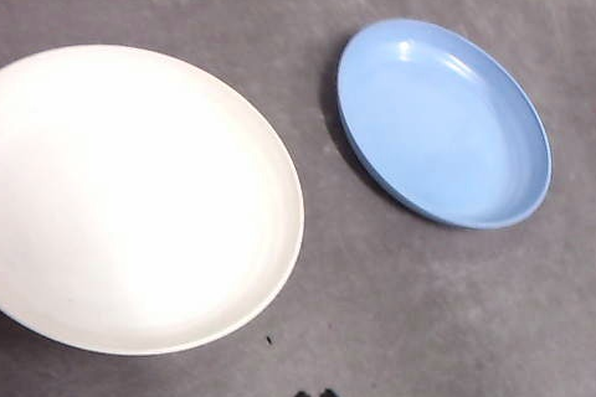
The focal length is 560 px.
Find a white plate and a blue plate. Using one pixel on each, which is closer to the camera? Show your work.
White plate: pixel (117, 197), depth: about 34.0 cm
Blue plate: pixel (446, 129), depth: about 47.8 cm
Compare the depths: 34.0 < 47.8
Answer: white plate
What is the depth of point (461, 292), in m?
0.420
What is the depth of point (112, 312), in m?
0.307
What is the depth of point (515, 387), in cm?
40.4
